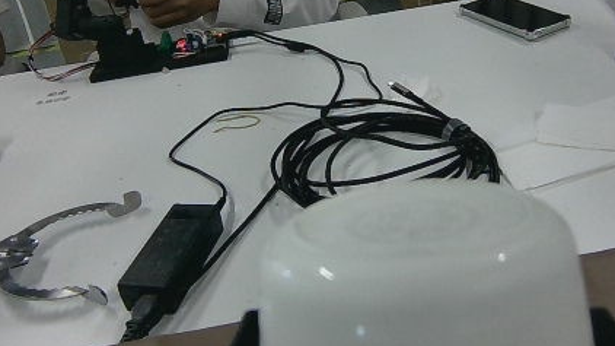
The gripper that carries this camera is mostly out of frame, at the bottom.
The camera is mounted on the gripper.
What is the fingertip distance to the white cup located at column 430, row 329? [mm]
61 mm
